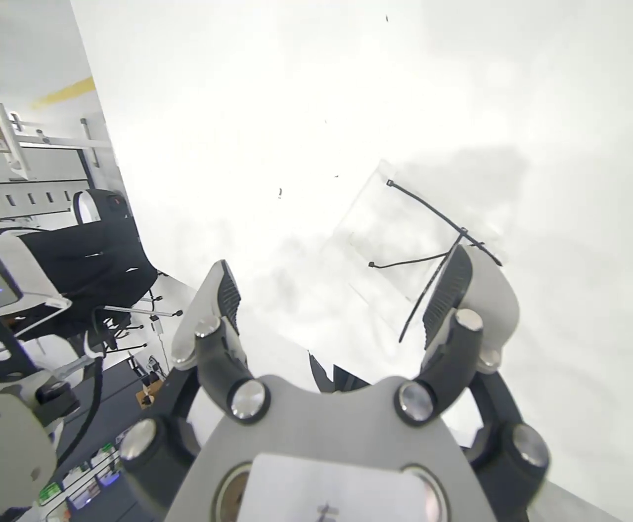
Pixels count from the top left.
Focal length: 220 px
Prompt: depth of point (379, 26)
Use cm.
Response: 15.3

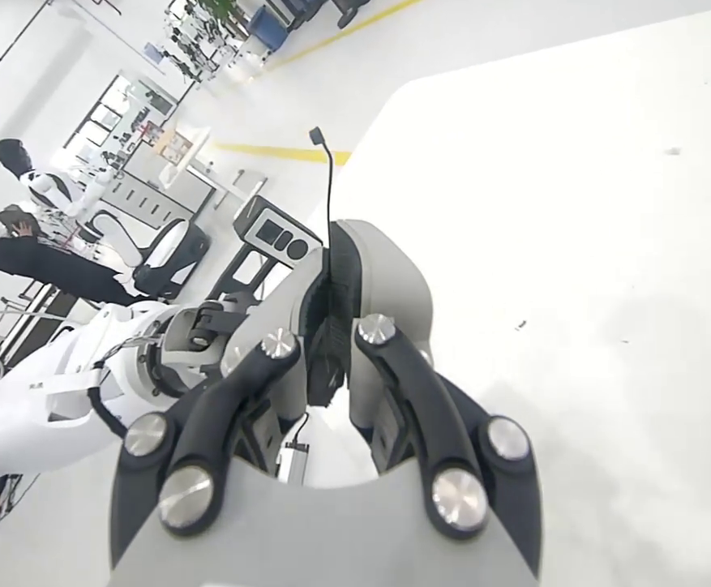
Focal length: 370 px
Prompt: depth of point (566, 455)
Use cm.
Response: 30.6

